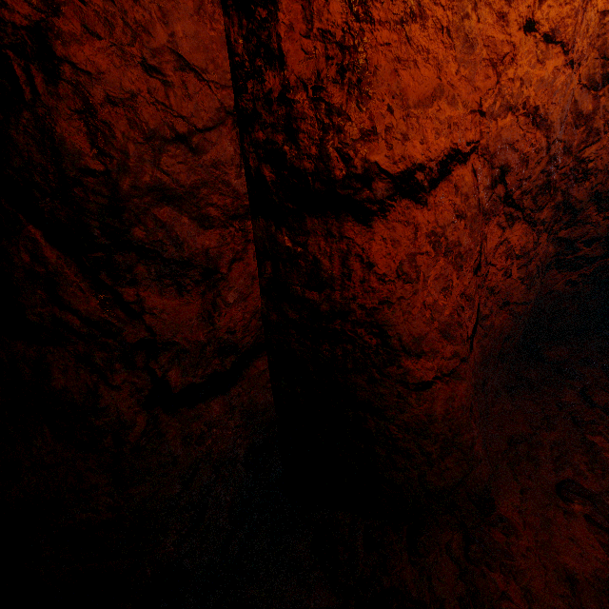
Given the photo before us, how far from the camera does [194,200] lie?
4.02ft

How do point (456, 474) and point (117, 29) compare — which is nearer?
point (117, 29)

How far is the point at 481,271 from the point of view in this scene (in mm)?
2178

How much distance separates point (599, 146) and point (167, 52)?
122 inches

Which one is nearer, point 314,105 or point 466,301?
point 314,105

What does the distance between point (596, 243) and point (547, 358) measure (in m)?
1.19

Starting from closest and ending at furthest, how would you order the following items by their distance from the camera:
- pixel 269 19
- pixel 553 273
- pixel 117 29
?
pixel 117 29, pixel 269 19, pixel 553 273

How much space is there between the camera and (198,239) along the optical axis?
1.28 meters

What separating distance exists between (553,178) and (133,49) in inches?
112

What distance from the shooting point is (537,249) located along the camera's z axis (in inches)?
103

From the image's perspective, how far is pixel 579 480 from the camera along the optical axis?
1883mm

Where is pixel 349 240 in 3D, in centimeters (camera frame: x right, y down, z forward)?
(22, -31, 145)

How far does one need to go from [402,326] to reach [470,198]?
93cm

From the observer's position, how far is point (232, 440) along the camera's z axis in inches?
64.6

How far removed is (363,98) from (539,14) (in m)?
1.29

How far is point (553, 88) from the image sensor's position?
1.89 meters

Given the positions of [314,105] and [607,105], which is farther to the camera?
[607,105]

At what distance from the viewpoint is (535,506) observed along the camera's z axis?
174cm

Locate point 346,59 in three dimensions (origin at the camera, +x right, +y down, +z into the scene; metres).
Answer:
(0.17, -1.00, 1.24)

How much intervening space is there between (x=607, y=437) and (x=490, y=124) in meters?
2.30

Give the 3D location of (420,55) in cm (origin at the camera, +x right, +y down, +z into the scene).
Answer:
(53, -114, 139)

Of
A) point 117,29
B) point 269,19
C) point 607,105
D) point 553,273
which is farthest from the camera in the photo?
point 553,273

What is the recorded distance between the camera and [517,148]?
197 centimetres
